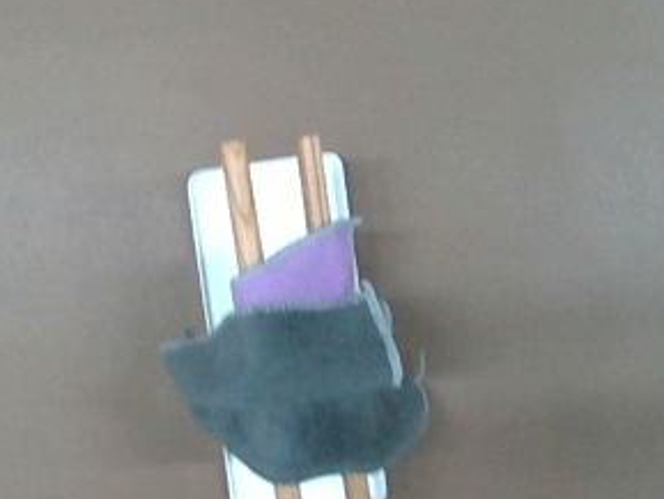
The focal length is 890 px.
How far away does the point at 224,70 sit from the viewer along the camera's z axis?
61.1 centimetres

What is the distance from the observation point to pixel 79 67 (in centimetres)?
60.3

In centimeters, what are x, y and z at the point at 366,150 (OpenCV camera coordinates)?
(2.2, -6.7, 61.8)

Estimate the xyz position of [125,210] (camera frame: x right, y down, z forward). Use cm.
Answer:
(-14.3, -2.7, 60.4)

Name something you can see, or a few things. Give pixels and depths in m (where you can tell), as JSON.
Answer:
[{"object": "towel", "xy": [297, 394], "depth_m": 0.475}, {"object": "rack", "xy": [212, 208]}]

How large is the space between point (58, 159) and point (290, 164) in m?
0.160

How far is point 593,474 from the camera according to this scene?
2.051 ft

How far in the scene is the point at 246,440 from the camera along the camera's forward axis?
48.1cm

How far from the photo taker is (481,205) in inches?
24.54

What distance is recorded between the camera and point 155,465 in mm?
602

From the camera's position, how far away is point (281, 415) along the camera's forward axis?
18.73 inches

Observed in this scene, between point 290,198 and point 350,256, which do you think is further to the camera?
point 290,198

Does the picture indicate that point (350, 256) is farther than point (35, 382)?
No

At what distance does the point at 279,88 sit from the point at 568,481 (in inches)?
13.08

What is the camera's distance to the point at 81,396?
59.9 cm

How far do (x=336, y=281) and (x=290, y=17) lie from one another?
214 millimetres

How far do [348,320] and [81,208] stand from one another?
228 millimetres
